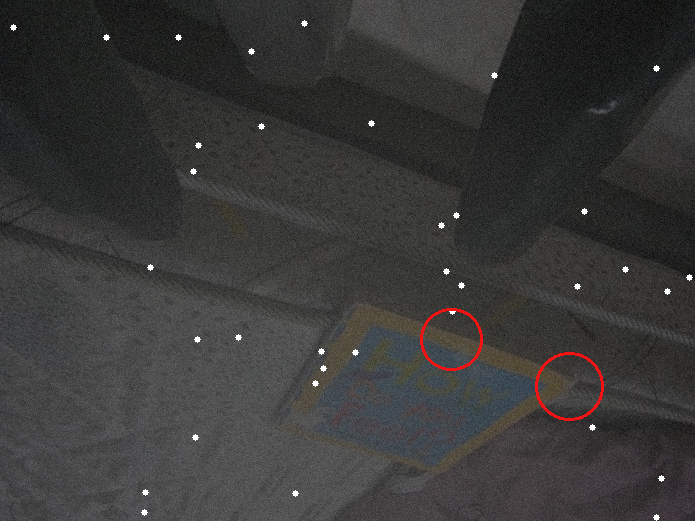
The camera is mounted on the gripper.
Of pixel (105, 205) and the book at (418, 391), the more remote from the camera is the book at (418, 391).
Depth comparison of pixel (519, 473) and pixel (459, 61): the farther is pixel (459, 61).
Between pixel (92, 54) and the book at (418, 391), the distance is 11.9 inches.
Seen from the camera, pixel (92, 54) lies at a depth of 2.7 inches.
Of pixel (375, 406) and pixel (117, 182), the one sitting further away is pixel (375, 406).
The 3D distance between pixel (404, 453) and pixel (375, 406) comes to 3.2 inches.
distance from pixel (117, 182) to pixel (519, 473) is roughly 15.4 inches
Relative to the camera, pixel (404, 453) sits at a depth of 15.6 inches.
